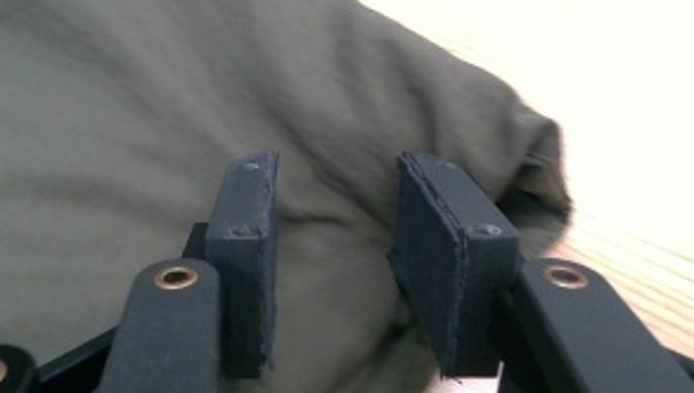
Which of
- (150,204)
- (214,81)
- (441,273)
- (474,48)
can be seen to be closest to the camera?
(441,273)

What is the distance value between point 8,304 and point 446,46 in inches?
4.95

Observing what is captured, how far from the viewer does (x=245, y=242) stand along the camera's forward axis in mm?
70

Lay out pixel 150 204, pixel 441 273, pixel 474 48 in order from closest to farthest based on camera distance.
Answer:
pixel 441 273 → pixel 150 204 → pixel 474 48

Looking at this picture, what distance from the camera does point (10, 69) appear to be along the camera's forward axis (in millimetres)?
126

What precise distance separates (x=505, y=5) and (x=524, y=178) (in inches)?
3.10

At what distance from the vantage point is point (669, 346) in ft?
0.362

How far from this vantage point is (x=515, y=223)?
0.103m

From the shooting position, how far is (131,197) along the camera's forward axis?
0.333ft

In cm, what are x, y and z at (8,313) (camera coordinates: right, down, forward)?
(-6.1, 2.1, 8.8)

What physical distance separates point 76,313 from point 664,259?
0.398 feet

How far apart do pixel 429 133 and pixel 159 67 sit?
0.070 meters

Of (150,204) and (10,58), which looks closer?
(150,204)

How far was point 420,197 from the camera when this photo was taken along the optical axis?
0.283 ft

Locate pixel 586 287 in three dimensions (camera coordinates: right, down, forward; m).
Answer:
(0.030, 0.011, 0.069)

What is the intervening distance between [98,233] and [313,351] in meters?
0.048

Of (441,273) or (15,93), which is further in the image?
(15,93)

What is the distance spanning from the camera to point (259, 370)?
75 millimetres

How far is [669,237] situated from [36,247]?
134 millimetres

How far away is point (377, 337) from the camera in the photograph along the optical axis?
9.0 cm

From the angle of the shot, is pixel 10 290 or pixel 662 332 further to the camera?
pixel 662 332

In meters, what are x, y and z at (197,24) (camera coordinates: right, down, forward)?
(-0.041, -0.047, 0.134)

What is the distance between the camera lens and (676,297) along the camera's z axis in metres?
0.116
